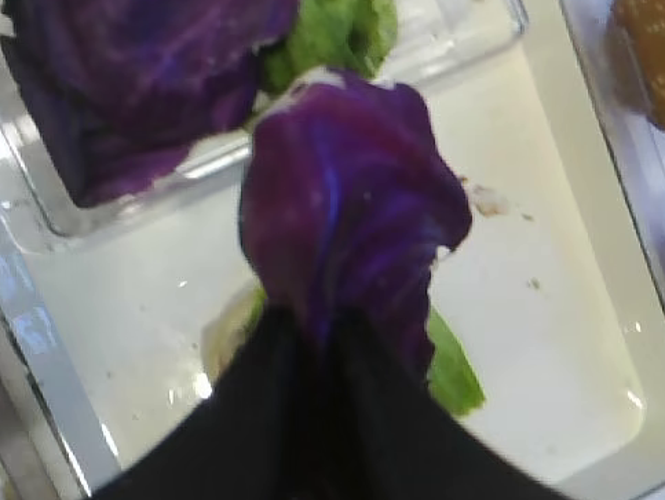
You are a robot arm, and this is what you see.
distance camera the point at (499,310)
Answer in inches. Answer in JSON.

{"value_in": 12}

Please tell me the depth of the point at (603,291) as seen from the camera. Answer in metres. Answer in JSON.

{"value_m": 0.33}

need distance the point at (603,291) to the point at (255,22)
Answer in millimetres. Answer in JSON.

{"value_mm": 206}

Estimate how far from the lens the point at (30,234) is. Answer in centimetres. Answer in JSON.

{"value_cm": 27}

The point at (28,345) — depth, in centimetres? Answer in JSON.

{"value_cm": 27}

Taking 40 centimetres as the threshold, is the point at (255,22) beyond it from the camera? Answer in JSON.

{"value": false}

